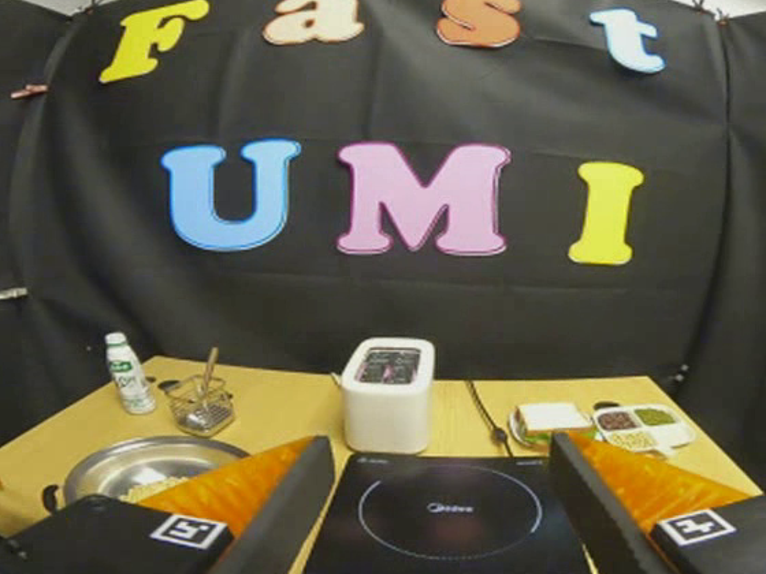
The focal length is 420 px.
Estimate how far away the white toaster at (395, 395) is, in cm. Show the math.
Actual size ~ 11.7 cm
Edges: (344, 395), (430, 395)
Size in the image = 430 - 344 = 86 px
Depth = focal length * actual size / size in the image = 420 * 11.7 / 86 = 57.1 cm
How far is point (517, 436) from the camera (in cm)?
63.0
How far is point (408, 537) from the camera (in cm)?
37.0
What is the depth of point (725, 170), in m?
0.826
